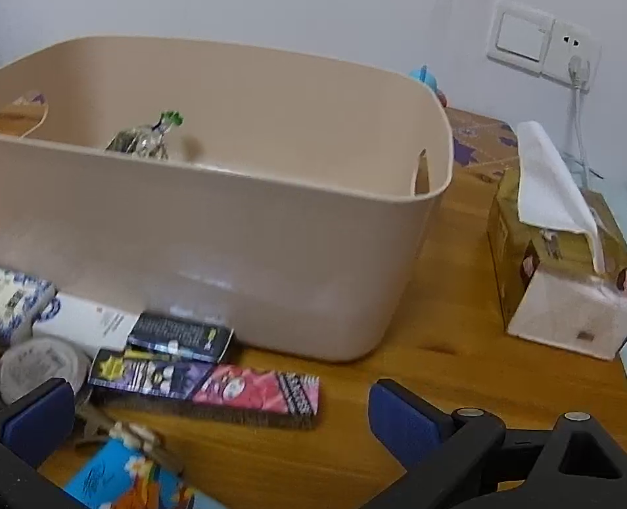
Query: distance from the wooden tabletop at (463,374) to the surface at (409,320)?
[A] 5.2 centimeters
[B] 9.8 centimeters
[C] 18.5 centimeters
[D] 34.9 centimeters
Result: A
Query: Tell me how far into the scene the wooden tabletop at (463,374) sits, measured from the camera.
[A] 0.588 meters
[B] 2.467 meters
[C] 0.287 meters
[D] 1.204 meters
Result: C
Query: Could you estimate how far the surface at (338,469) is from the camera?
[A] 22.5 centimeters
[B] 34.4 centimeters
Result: A
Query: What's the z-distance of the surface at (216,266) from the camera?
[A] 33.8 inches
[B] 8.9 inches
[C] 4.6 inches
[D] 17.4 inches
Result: B
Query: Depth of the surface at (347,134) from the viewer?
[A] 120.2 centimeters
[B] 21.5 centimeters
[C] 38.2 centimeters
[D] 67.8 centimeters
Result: C
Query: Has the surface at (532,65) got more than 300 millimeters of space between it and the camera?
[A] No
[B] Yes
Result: B
